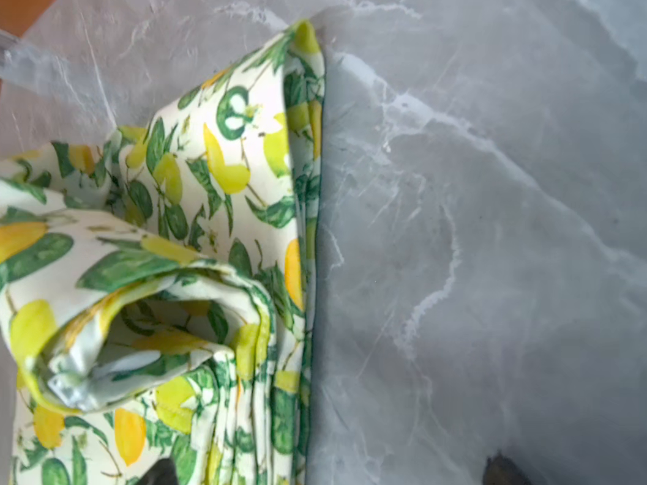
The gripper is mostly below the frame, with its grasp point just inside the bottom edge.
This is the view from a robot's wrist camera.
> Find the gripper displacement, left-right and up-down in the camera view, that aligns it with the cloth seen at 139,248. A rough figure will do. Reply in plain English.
It needs 6 cm to the left and 3 cm up.
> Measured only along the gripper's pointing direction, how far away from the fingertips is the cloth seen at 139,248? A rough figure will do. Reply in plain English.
4 cm or so.
